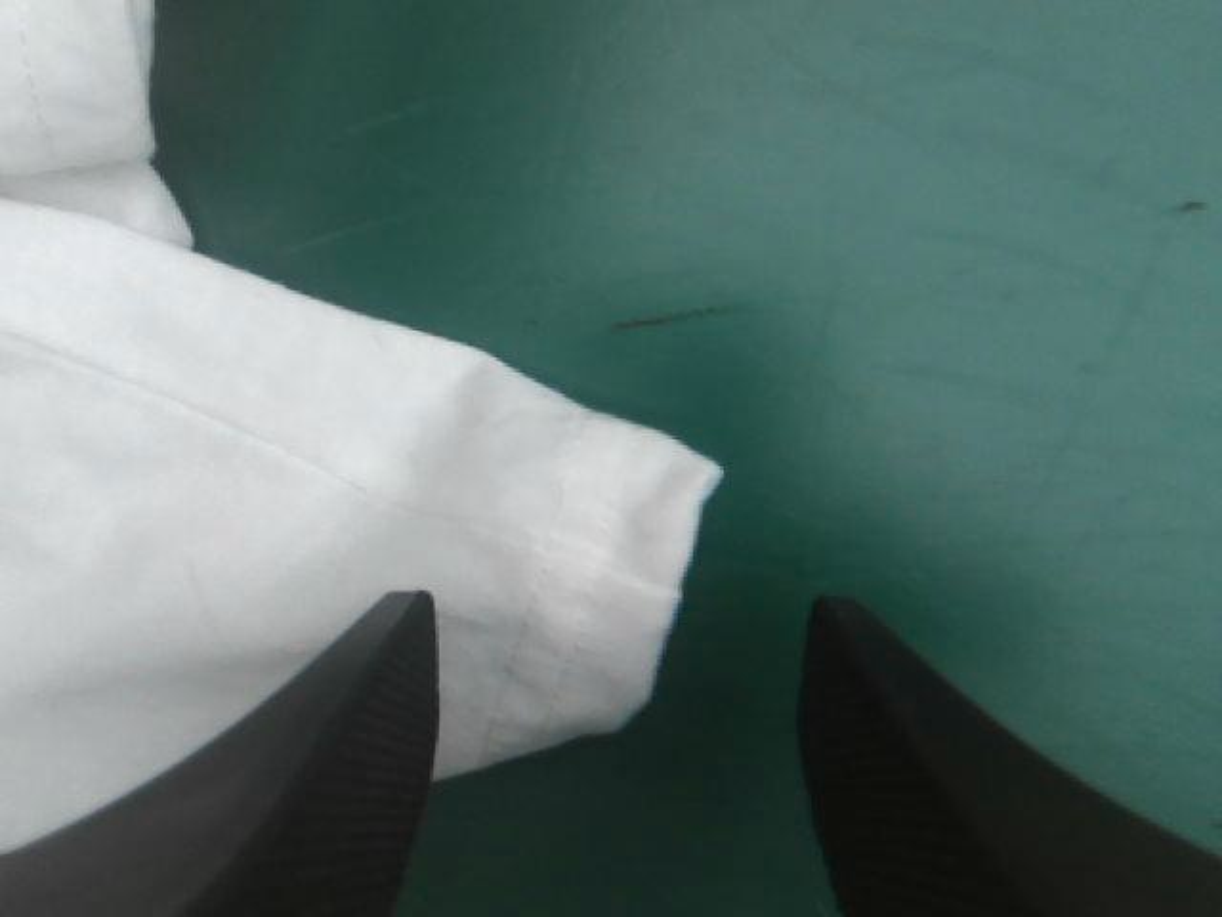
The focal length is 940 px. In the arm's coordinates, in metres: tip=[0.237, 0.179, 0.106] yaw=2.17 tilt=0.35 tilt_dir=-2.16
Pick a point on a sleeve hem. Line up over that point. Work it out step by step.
Sleeve hem: pixel (611, 554)
Spot straight below the gripper: (630, 634)
Gap right in the picture ≈ -0.003 m
Gap up in the picture ≈ 0.012 m
Picture right, in the arm's axes = (cos(yaw), sin(yaw)) = (cos(2.17), sin(2.17)) = (-0.564, 0.826)
Picture up, in the arm's axes = (-sin(yaw), cos(yaw)) = (-0.826, -0.564)
Move = gap right * picture right + gap up * picture up = -0.003 * (-0.564, 0.826) + 0.012 * (-0.826, -0.564) = (-0.008, -0.009) m
New position = tip + move = (0.237, 0.179) + (-0.008, -0.009) = (0.229, 0.170) m
Distance to move = sqrt((-0.008)^2 + (-0.009)^2) = 0.012 m
Lined up already (within 0.02 m)? 0.012 < 0.02, so yes
